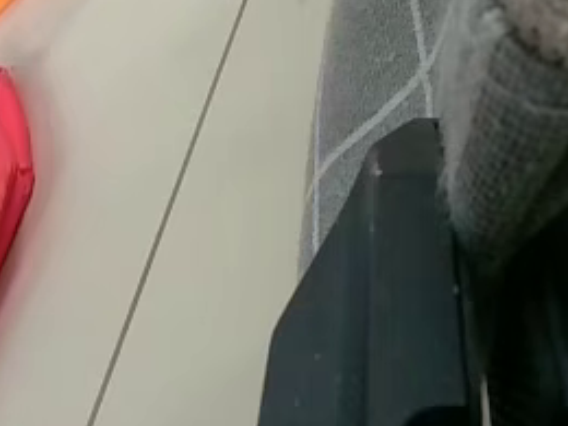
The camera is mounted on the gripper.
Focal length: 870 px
The point at [492, 237] sits 66 millimeters from the camera.
The vector from the point at [416, 160] to the point at [95, 46] has a length of 373 millimeters.
Relative to the camera, the point at [488, 160] sits at a depth of 60 millimeters.
As far as I can tell, the point at [12, 389] is 345 millimeters from the camera.
Out of the point at [108, 413] and the point at [31, 51], the one further from the camera is the point at [31, 51].
